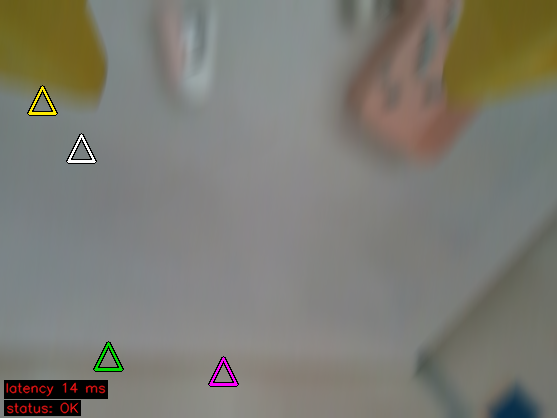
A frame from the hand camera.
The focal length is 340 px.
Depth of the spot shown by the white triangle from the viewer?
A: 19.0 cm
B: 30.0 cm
B
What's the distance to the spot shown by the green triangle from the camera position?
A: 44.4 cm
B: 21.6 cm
A
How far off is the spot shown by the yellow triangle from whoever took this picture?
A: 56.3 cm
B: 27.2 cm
B
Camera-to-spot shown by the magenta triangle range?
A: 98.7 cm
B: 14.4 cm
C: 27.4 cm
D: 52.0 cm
D
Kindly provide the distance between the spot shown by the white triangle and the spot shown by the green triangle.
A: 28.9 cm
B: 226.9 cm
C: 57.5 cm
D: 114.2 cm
A
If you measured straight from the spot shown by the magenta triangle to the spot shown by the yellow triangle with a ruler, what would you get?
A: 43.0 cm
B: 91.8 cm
A
